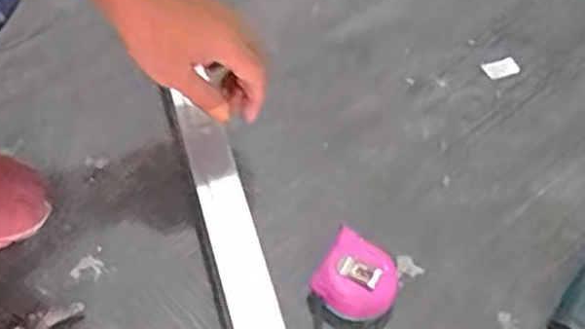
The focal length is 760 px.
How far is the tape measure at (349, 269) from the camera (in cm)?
64.1
